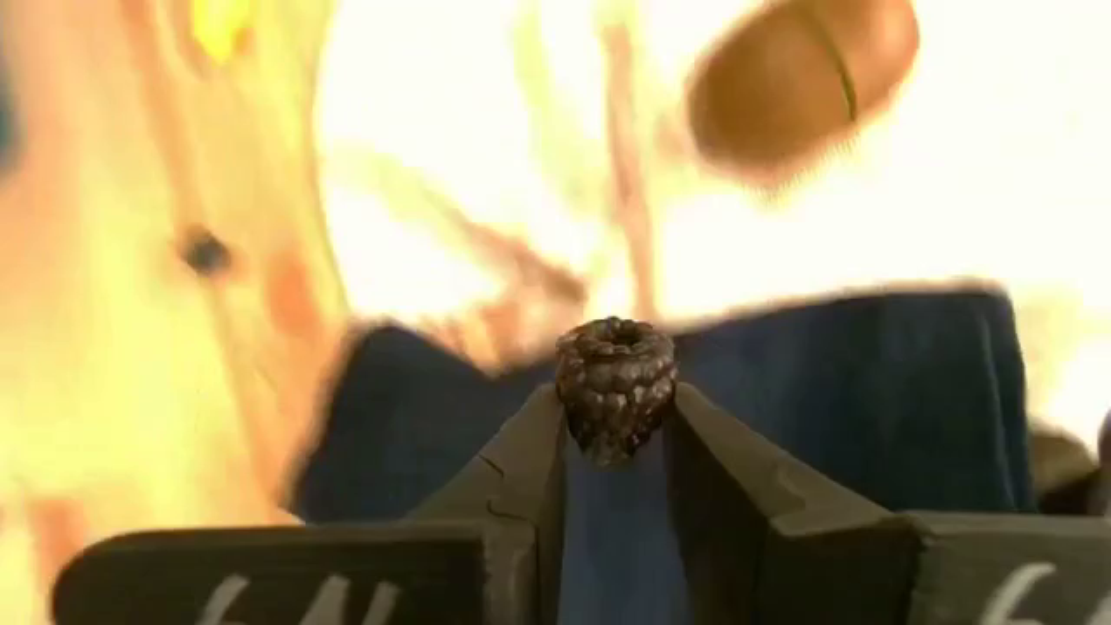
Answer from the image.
* **the small dark berry at (615, 382) breadth:** 0.8 in
* **depth to the small dark berry at (615, 382):** 3.8 in
